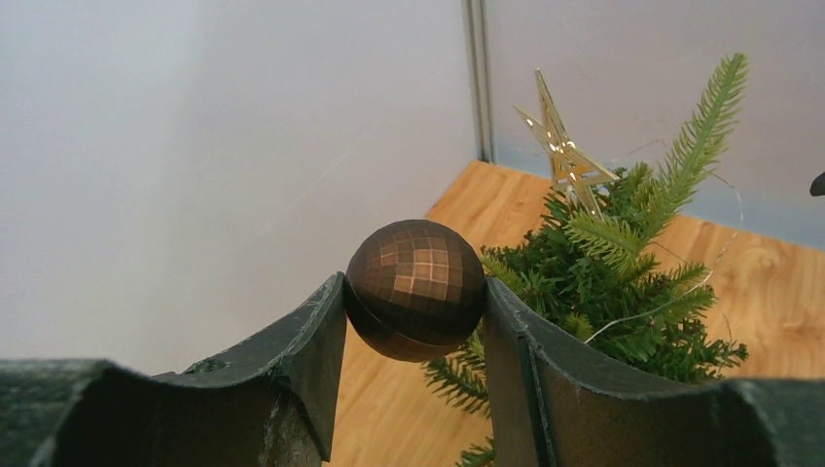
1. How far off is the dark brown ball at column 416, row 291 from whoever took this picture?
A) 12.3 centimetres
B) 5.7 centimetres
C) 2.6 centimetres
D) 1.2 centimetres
A
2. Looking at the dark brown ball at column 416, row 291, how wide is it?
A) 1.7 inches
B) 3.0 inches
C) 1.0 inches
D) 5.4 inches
A
